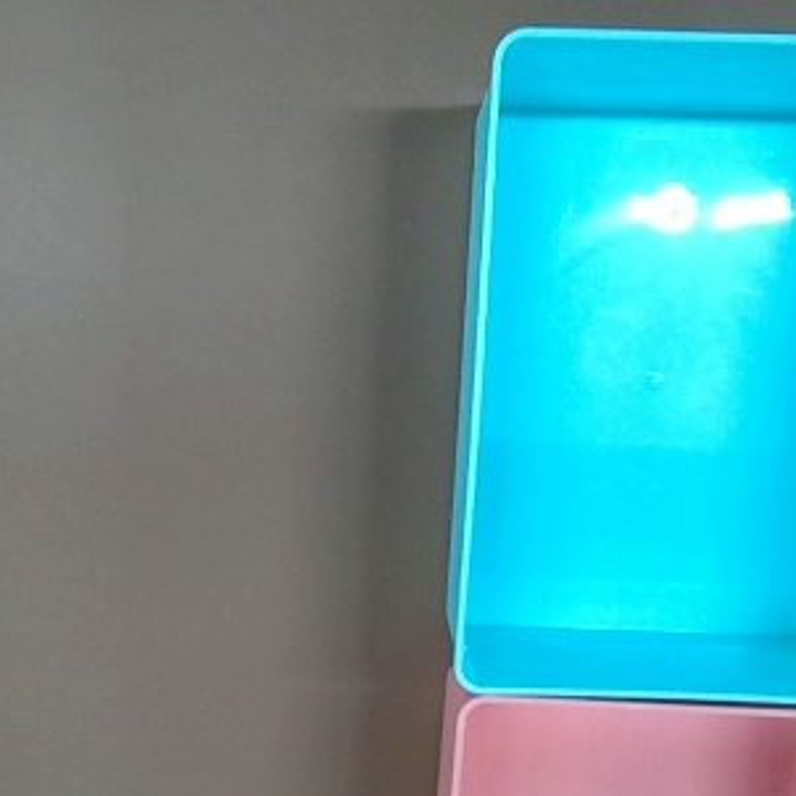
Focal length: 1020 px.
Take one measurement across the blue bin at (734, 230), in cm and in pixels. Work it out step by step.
True span ≈ 32.2 cm
Opposite edges: (710, 696), (751, 35)
Apparent span = √((751 − 710)² + (696 − 35)²) = 662 px
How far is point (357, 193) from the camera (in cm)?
57.5
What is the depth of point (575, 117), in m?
0.566
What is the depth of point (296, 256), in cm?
58.2
